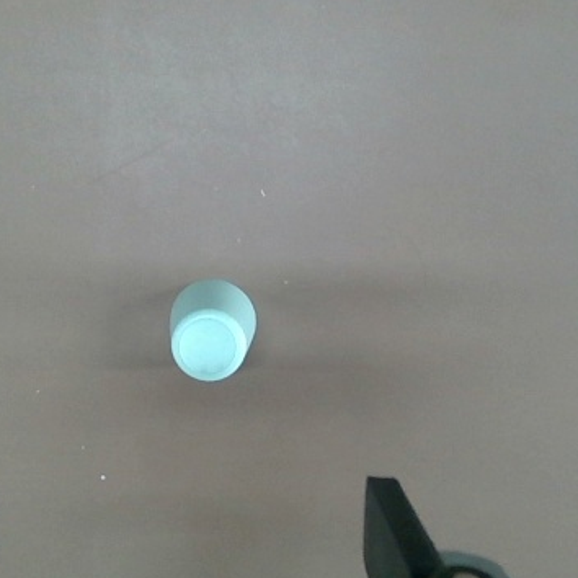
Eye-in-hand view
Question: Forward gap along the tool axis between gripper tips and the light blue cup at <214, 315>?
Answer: 300 millimeters along the approach axis.

